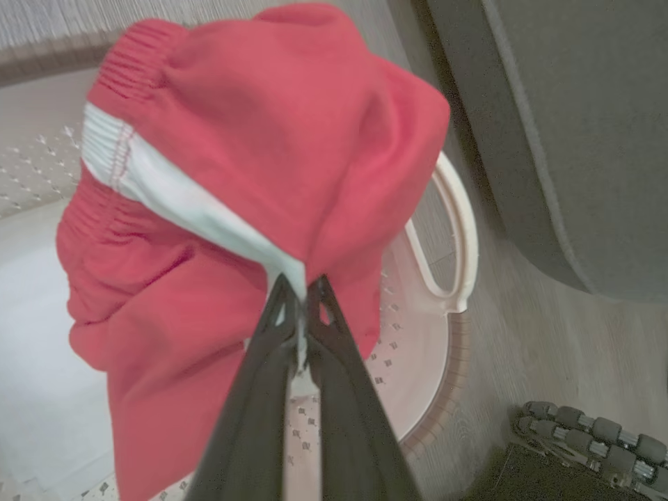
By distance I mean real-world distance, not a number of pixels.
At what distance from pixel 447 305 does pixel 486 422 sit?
318mm

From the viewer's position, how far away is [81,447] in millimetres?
214

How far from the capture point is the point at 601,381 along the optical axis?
55.1 centimetres

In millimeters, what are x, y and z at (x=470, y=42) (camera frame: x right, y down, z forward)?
(122, -187, 303)

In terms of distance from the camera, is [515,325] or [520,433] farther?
[515,325]

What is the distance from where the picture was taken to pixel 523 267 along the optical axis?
479 millimetres

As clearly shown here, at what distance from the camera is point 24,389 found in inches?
7.88

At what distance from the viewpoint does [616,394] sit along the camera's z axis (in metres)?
0.566

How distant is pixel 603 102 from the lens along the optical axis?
245mm

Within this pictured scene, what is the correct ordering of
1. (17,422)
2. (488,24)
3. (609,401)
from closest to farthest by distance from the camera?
(17,422) → (488,24) → (609,401)

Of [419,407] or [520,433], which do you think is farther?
[520,433]

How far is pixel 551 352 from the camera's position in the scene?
1.647 feet

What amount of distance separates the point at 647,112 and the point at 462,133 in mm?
215

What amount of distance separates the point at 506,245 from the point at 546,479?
267 mm

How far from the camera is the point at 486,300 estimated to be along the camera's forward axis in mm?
451

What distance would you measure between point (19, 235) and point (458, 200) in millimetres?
255

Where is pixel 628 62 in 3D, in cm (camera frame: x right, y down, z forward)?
(19.6, -12.5, 22.5)
